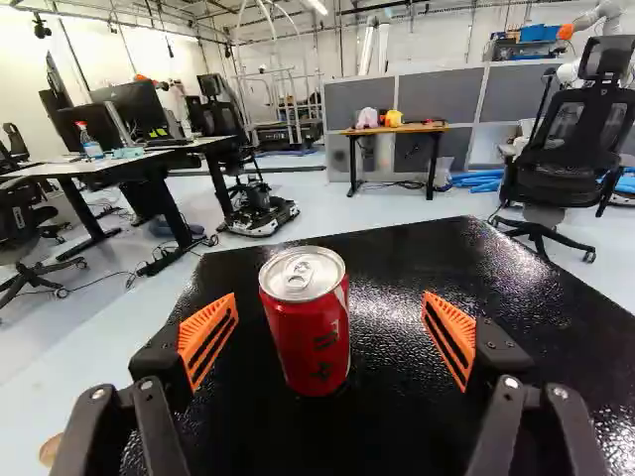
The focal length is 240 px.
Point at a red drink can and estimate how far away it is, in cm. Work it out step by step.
Location: (306, 332)
Opposite edges: (268, 322), (348, 319)
Apparent size = √((348 − 268)² + (322 − 319)²) = 80 px
Actual size ≈ 5.3 cm
Distance from the camera = focal length × actual size ÷ apparent size = 240 × 5.3 ÷ 80 = 15.9 cm
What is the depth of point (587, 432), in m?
0.083
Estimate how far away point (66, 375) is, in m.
1.084
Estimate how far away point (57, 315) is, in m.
1.448
